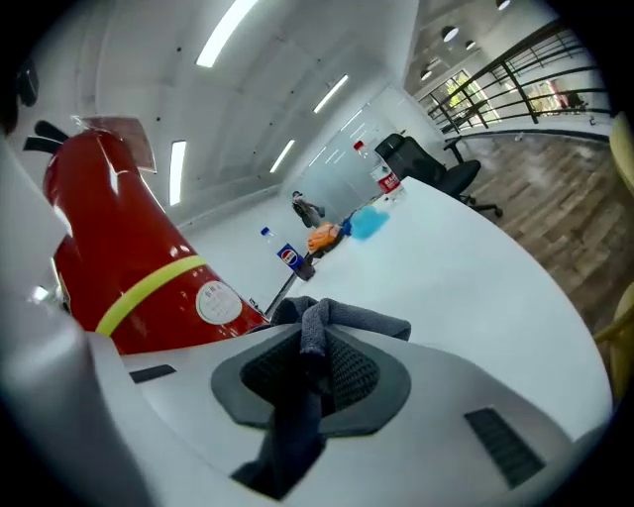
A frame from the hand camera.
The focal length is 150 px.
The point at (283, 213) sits 558 centimeters from the camera.
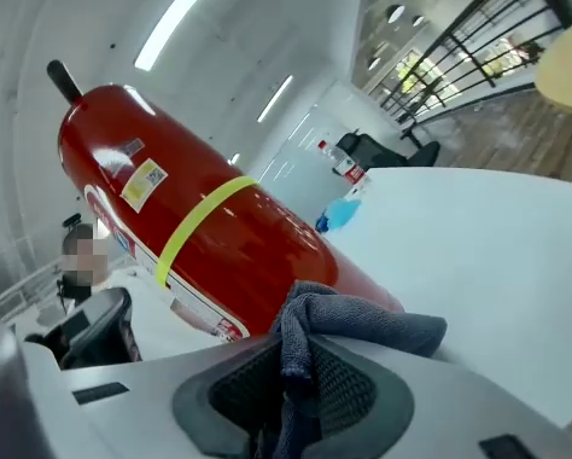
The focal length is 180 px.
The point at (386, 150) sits 154 centimeters from the camera.
